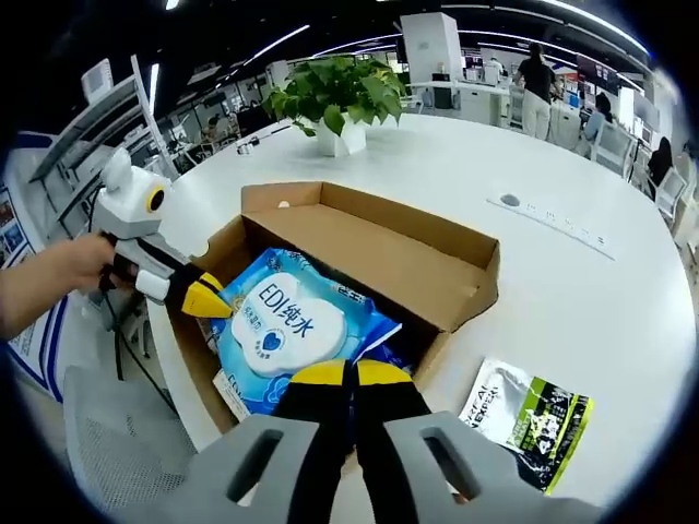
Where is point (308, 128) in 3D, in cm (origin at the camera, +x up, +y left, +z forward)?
(42.2, 13.7, 65.5)

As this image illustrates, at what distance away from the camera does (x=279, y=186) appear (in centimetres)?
32.7

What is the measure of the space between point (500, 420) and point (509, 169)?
0.516 m

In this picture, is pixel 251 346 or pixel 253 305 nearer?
pixel 251 346

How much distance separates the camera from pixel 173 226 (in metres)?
0.577

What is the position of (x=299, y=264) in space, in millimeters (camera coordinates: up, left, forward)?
(-6, 44, 196)

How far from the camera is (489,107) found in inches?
77.72

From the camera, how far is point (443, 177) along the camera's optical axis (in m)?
0.431

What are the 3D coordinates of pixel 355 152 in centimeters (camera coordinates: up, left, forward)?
(30.3, -1.3, 61.0)

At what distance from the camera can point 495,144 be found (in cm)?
53.6

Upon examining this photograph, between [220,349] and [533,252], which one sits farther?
[533,252]

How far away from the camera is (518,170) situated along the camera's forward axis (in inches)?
16.31

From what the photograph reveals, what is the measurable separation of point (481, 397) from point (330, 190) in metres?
0.362

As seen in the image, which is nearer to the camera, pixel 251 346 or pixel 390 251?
pixel 251 346

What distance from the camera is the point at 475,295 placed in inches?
6.68

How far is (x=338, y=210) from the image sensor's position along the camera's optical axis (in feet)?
1.218

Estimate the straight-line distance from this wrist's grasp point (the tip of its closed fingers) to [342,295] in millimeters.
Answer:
45

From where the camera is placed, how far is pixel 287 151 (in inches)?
30.44

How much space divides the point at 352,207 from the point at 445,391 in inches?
11.17

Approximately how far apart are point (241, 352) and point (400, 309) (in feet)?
0.399

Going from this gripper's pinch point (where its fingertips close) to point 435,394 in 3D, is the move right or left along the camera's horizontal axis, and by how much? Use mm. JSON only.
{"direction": "right", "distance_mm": 67}

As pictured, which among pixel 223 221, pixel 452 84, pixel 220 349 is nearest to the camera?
pixel 220 349

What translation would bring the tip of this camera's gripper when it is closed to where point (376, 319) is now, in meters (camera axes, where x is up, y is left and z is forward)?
(0.019, -0.004, 0.004)

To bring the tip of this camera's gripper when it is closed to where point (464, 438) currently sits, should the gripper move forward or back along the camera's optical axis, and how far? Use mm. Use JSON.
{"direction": "back", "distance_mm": 84}

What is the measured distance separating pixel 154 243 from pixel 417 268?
27.8 centimetres

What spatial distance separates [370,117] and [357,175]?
17.2cm

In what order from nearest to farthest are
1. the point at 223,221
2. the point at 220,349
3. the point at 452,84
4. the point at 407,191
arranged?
the point at 220,349, the point at 407,191, the point at 223,221, the point at 452,84
